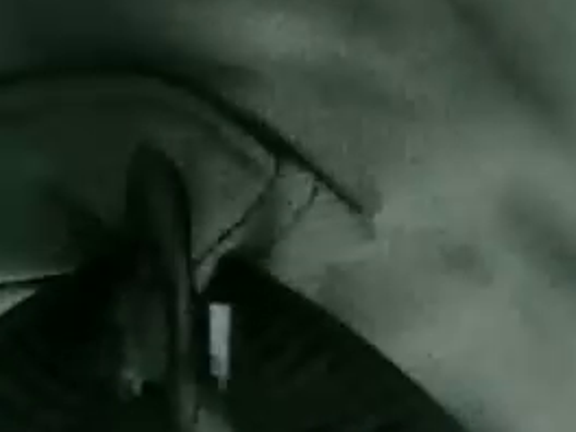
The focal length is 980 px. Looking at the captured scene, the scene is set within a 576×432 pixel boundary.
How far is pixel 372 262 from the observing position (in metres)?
0.14

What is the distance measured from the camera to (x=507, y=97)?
4.77 inches

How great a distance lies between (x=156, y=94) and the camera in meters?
0.12

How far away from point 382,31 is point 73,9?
0.04m

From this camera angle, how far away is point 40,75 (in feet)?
0.40

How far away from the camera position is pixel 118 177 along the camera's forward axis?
0.13 metres

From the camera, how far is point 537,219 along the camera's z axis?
13.1 centimetres

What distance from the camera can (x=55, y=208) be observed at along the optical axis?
129 millimetres

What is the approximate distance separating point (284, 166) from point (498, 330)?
0.132ft

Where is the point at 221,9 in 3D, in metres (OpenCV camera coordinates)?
(-0.008, -0.025, 0.116)

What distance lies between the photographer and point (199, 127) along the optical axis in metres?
0.12

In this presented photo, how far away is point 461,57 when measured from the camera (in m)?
0.12

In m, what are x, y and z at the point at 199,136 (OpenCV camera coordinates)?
(-0.011, -0.010, 0.123)

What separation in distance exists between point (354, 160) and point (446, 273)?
2.2 centimetres

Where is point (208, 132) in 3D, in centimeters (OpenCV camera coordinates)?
(-1.0, -1.1, 12.3)

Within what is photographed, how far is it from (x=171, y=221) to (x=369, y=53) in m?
0.03

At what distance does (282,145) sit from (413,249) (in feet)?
0.08
